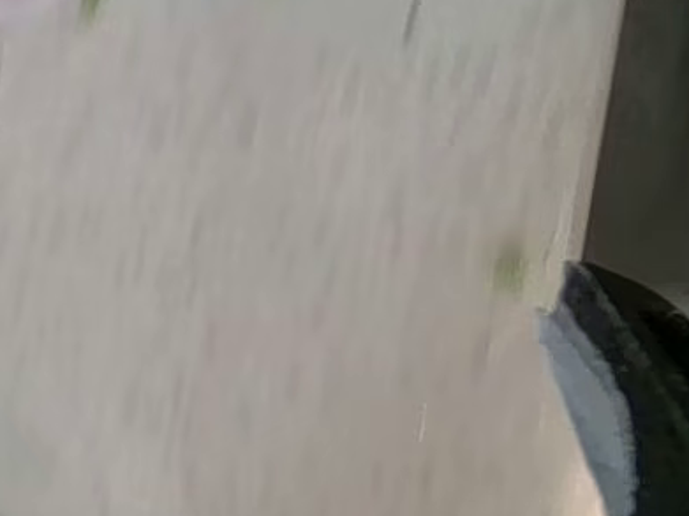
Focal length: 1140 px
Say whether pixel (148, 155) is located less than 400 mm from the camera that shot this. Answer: Yes.
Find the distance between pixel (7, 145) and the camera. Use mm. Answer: Approximately 200 mm.
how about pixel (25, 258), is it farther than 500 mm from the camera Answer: No.
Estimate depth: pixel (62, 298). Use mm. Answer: Roughly 213 mm from the viewpoint.
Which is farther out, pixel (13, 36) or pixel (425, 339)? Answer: pixel (425, 339)
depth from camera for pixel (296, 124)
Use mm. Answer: Depth: 206 mm.
